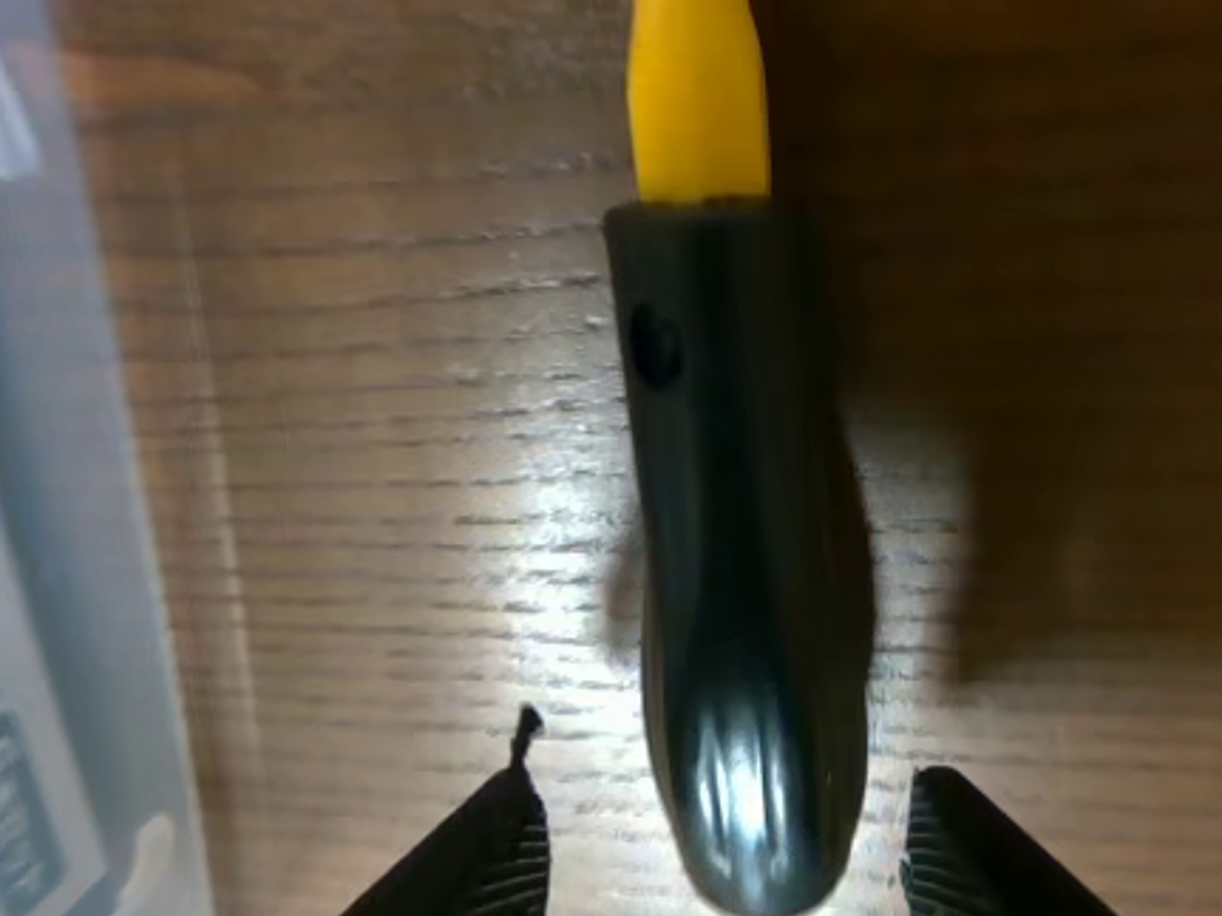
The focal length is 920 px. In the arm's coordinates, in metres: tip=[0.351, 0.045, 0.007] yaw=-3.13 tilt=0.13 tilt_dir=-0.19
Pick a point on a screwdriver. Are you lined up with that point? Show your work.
Screwdriver: at (761, 599)
Spot straight below the gripper: (721, 844)
Error right in the image ≈ 0.003 m
Error up in the image ≈ 0.029 m
Image right, in the arm's axes = (cos(yaw), sin(yaw)) = (cos(-3.13), sin(-3.13)) = (-1.000, -0.012)
Image up, in the arm's axes = (-sin(yaw), cos(yaw)) = (0.012, -1.000)
Move = error right × image right + error up × image up = 0.003 × (-1.000, -0.012) + 0.029 × (0.012, -1.000) = (-0.003, -0.029) m
New position = tip + move = (0.351, 0.045) + (-0.003, -0.029) = (0.348, 0.016) m
Length of the move = √((-0.003)² + (-0.029)²) = 0.029 m
Lined up (within 0.02 m)? 0.029 ≥ 0.02, so no
